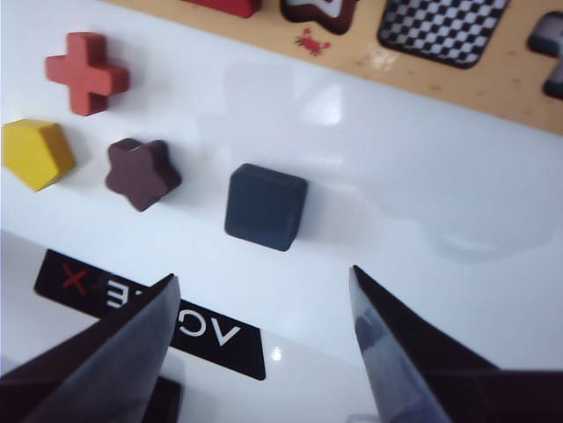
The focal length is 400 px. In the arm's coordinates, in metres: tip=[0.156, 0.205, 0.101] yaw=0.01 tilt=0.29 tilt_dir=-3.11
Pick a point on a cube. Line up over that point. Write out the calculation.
Cube: pixel (264, 206)
Spot straight below the gripper: (294, 230)
Gap right in the picture ≈ -0.014 m
Gap up in the picture ≈ 0.008 m
Picture right, in the arm's axes = (cos(yaw), sin(yaw)) = (cos(0.01), sin(0.01)) = (1.000, 0.010)
Picture up, in the arm's axes = (-sin(yaw), cos(yaw)) = (-0.010, 1.000)
Move = gap right × picture right + gap up × picture up = -0.014 × (1.000, 0.010) + 0.008 × (-0.010, 1.000) = (-0.014, 0.008) m
New position = tip + move = (0.156, 0.205) + (-0.014, 0.008) = (0.142, 0.213) m
Distance to move = √((-0.014)² + 0.008²) = 0.016 m
Lined up before moving (within 0.02 m)? 0.016 < 0.02, so yes
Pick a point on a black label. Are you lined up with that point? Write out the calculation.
Black label: pixel (229, 349)
Spot straight below the gripper: (294, 230)
Gap right in the picture ≈ -0.052 m
Gap up in the picture ≈ -0.137 m
Picture right, in the arm's axes = (cos(yaw), sin(yaw)) = (cos(0.01), sin(0.01)) = (1.000, 0.010)
Picture up, in the arm's axes = (-sin(yaw), cos(yaw)) = (-0.010, 1.000)
Move = gap right × picture right + gap up × picture up = -0.052 × (1.000, 0.010) + (-0.137) × (-0.010, 1.000) = (-0.051, -0.138) m
New position = tip + move = (0.156, 0.205) + (-0.051, -0.138) = (0.105, 0.067) m
Distance to move = √((-0.051)² + (-0.138)²) = 0.147 m
Lined up (within 0.02 m)? 0.147 ≥ 0.02, so no
